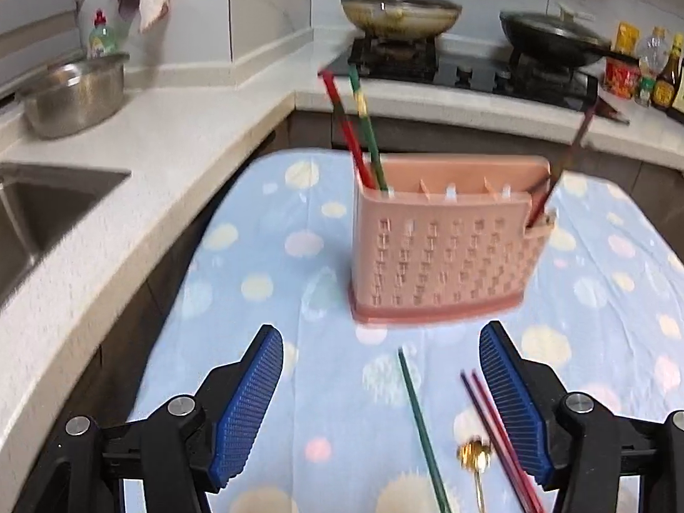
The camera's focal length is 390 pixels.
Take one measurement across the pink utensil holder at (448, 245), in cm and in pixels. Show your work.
Real size ~ 15.9 cm
Opposite edges: (452, 156), (452, 320)
Size in pixels = 320 - 156 = 164 px
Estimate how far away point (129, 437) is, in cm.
6.5
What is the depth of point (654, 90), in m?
0.97
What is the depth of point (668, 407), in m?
0.28
